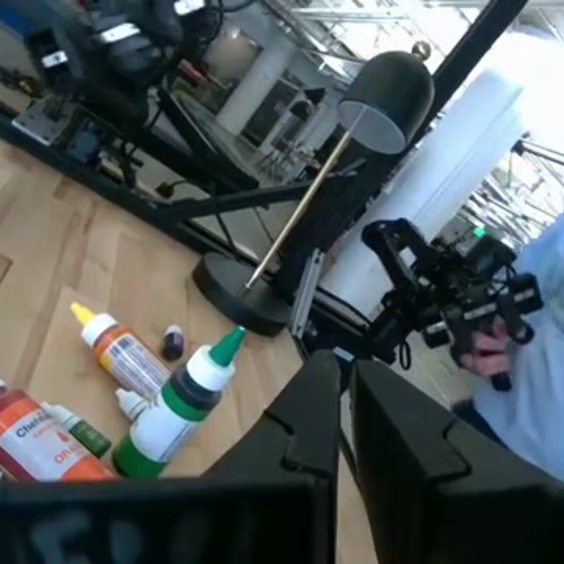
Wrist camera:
**Question:** From the camera's view, would pushing the red-capped food coloring bottle at pixel x=19, y=433 on its left side make it slide toward the green-bodied bottle at pixel x=165, y=425?
**Answer:** yes

**Question:** Should a hand pushing the green-bodied bottle at pixel x=165, y=425 toward the gripper rest on its right side, camera's view?
**Answer:** no

**Question:** If the gripper moved sideways into the red-capped food coloring bottle at pixel x=19, y=433, which side of the gripper, left or right, would lead into the contact, as the camera sees it?
**Answer:** left

